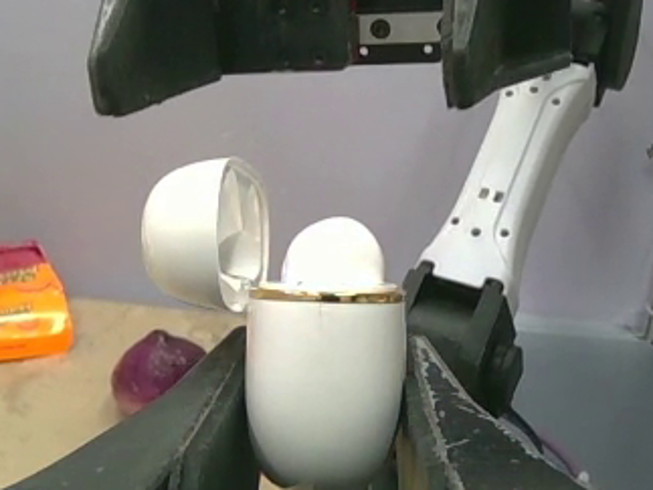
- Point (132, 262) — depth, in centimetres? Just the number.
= 82.6
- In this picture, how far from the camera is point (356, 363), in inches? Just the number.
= 4.2
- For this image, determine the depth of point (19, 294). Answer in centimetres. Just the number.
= 70.3
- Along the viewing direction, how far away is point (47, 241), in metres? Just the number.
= 0.825
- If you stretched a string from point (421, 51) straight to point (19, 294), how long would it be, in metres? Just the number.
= 0.566
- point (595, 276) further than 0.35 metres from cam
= yes
